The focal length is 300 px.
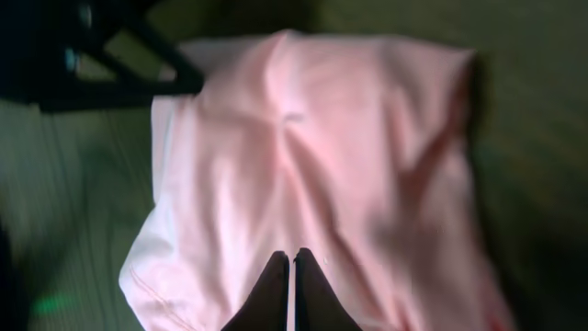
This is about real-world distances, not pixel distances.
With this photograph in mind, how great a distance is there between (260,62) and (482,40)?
0.121 m

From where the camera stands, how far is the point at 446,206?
0.134 meters

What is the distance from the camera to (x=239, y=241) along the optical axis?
0.149 meters

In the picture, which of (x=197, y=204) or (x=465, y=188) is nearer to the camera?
(x=465, y=188)

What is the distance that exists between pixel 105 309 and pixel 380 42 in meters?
0.285

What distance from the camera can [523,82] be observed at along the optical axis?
0.472 ft

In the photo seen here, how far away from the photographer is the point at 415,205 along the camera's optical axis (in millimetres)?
134

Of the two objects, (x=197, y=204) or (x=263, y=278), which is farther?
(x=197, y=204)

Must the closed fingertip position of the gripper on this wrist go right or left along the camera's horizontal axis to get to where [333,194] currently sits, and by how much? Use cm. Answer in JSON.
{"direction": "right", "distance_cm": 2.0}

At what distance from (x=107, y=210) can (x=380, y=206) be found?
25.1 cm

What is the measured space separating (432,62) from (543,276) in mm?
106

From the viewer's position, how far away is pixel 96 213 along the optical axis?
0.912 feet

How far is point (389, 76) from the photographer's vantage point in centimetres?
14.2

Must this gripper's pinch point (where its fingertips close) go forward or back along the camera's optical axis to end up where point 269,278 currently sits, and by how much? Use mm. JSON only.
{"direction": "back", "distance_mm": 22}

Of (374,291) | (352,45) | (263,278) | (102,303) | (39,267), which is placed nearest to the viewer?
(263,278)

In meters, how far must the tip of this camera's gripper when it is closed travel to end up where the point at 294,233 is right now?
0.049

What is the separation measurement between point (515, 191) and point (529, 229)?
1.7 cm

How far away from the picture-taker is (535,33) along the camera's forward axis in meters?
0.146

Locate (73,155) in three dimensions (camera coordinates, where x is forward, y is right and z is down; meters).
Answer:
(0.320, -0.237, -0.009)

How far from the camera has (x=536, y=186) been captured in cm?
13.3

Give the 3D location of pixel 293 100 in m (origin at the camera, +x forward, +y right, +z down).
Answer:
(0.158, 0.001, -0.034)

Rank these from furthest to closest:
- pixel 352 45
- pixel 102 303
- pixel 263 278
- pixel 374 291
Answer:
pixel 102 303 > pixel 352 45 > pixel 374 291 > pixel 263 278

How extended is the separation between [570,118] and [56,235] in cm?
41.3

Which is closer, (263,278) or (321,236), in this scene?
(263,278)

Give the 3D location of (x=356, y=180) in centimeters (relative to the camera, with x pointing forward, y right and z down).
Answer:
(13.8, 3.0, 0.8)

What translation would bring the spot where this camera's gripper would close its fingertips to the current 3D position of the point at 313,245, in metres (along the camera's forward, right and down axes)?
(0.043, 0.011, 0.002)

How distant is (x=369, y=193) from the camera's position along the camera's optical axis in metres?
0.134
